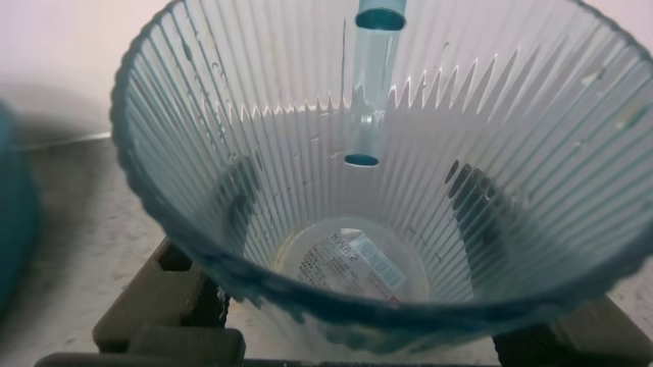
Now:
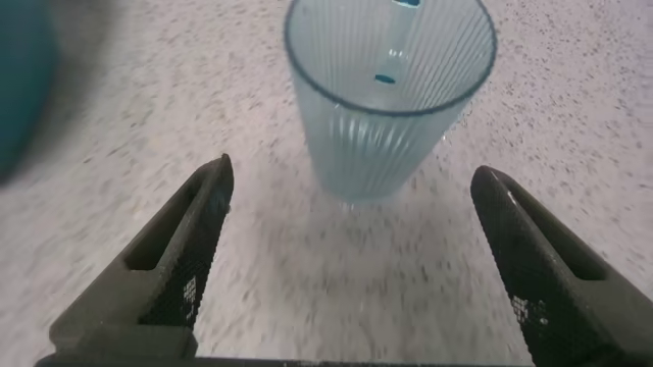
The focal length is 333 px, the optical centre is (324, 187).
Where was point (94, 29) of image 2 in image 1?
[82, 182]
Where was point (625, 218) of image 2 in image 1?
out of view
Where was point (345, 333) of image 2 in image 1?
out of view
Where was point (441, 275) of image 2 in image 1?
out of view
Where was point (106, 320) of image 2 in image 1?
on the gripper
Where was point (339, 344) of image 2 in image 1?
out of view
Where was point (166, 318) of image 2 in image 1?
on the gripper
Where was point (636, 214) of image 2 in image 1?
out of view
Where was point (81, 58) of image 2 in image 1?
[66, 216]
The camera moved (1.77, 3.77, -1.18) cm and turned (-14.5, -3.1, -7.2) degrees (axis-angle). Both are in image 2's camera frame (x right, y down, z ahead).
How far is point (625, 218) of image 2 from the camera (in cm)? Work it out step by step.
Same point in image 1: out of view, so can't triangulate
Estimated depth: about 21.4 cm
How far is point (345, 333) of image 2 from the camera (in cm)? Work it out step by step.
Same point in image 1: out of view, so can't triangulate
Estimated depth: about 18.6 cm
